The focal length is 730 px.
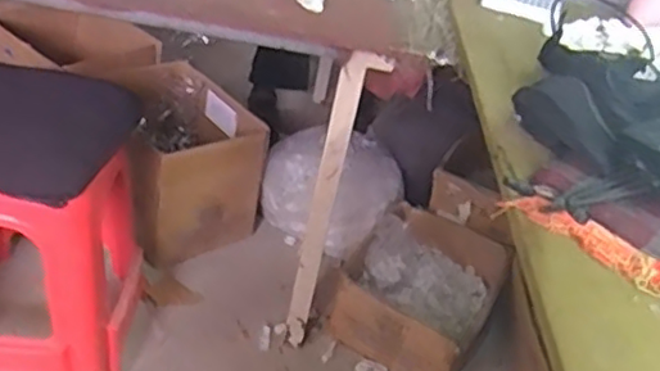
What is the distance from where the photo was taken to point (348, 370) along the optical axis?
150.2 cm

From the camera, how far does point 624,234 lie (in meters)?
0.67

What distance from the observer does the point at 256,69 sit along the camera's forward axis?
2.23 meters

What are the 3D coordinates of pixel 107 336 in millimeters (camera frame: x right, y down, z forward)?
(-397, 270, 1307)

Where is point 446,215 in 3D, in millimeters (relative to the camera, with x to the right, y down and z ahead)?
(274, 70, 1727)

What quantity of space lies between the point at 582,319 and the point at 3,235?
4.107ft

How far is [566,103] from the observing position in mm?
782

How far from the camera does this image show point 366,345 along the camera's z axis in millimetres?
1511

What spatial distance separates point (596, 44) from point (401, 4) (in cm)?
34.7

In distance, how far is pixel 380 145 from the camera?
1.86m

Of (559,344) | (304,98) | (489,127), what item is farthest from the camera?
(304,98)

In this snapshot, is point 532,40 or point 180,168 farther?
point 180,168

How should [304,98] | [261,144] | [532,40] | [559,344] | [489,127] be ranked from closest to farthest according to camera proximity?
[559,344] → [489,127] → [532,40] → [261,144] → [304,98]

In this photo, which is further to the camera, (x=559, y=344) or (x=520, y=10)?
(x=520, y=10)

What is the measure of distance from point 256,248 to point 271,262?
0.06 meters

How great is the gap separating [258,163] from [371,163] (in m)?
0.27

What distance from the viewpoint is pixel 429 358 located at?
1.45 m

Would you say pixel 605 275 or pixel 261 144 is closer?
pixel 605 275

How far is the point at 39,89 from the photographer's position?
1177 millimetres

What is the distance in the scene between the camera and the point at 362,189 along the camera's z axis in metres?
1.72

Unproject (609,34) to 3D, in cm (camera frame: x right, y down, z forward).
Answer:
(42.5, -23.1, 111.3)

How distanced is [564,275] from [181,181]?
3.406 feet

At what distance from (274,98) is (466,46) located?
1282 mm
